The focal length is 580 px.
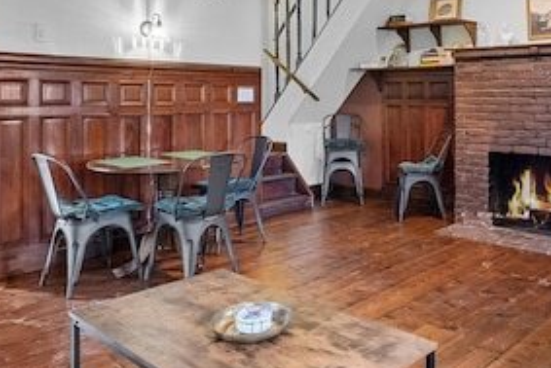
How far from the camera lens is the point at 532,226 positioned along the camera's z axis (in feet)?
15.8

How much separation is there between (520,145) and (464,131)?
1.86ft

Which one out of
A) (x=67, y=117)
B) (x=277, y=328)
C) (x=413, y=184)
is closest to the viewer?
(x=277, y=328)

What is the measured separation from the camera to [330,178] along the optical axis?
6476 mm

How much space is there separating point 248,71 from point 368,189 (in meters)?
2.18

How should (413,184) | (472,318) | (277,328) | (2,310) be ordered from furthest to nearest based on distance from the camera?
(413,184)
(2,310)
(472,318)
(277,328)

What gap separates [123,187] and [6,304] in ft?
4.01

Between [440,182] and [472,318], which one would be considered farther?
[440,182]

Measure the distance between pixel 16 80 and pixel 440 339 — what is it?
317cm

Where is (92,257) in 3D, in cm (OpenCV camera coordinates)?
(-127, 50, 461)

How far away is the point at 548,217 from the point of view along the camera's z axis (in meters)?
4.78

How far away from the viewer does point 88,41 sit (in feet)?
14.5

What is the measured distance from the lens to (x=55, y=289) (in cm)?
399

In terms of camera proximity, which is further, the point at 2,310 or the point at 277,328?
the point at 2,310

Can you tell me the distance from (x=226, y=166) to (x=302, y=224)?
1862 mm

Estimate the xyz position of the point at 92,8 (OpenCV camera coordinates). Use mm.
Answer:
(-1313, -1298, 4395)

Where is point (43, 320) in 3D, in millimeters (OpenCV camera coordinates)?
(-1181, 686, 3485)

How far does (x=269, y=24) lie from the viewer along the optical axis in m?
7.17

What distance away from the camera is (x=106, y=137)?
4575 millimetres

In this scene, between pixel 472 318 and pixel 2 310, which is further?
pixel 2 310

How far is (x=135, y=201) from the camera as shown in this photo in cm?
436

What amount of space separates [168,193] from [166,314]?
265 centimetres

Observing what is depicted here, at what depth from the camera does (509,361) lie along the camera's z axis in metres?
2.59
